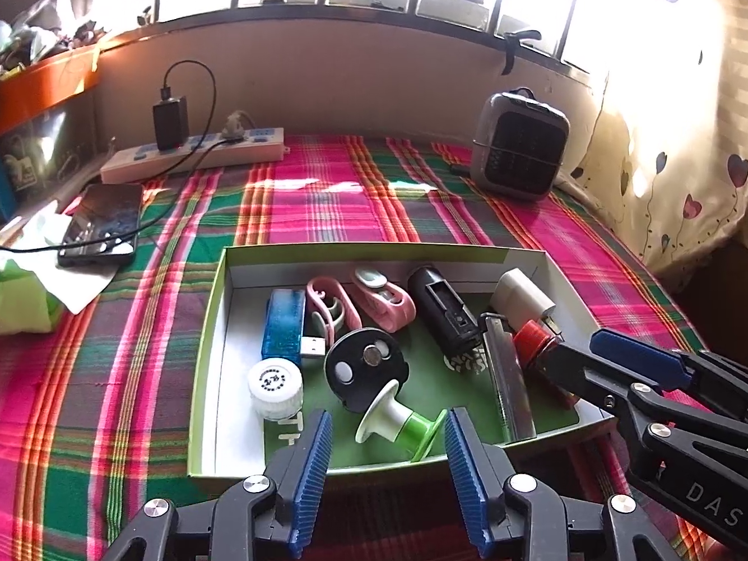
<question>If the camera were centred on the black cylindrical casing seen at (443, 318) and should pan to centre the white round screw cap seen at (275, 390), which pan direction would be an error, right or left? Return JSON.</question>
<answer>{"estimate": "right"}</answer>
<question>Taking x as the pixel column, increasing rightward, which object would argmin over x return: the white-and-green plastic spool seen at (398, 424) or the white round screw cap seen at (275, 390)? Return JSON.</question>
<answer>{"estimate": "the white round screw cap"}</answer>
